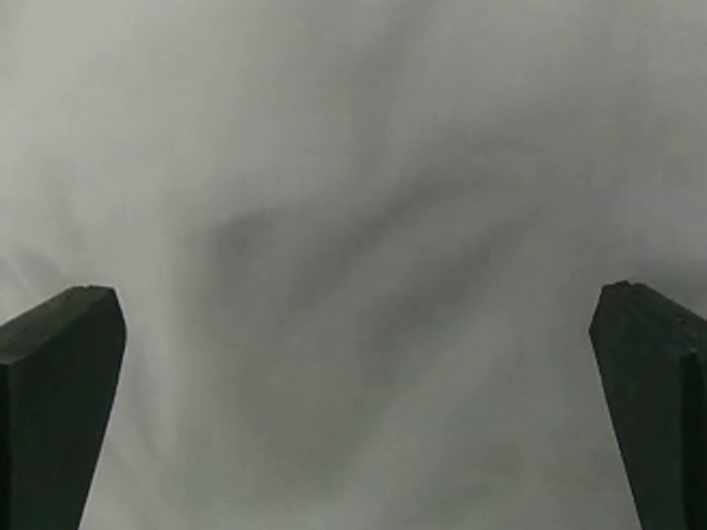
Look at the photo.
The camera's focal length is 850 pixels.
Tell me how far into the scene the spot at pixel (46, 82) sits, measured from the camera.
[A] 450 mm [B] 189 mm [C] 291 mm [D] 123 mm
B
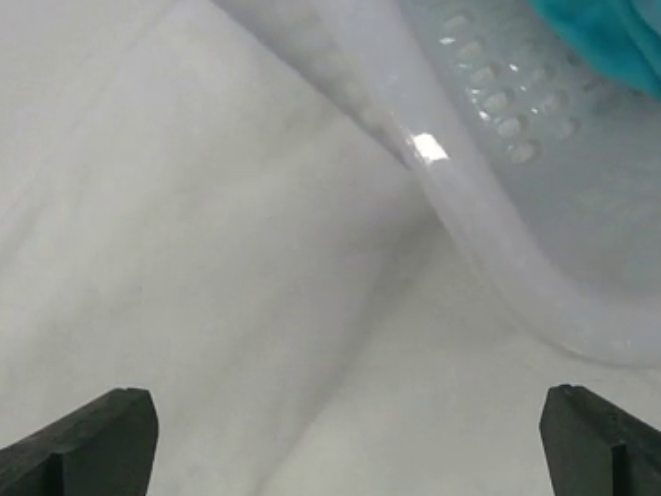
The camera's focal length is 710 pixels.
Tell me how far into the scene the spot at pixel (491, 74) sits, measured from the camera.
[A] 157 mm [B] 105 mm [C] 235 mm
C
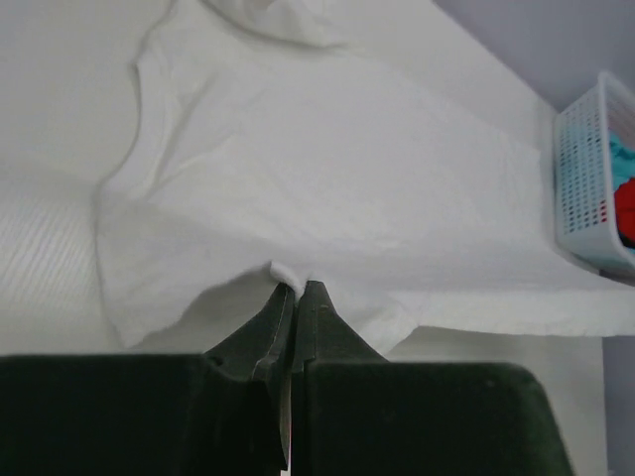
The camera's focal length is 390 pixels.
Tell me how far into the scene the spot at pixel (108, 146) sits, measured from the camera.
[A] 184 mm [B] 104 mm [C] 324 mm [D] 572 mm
C
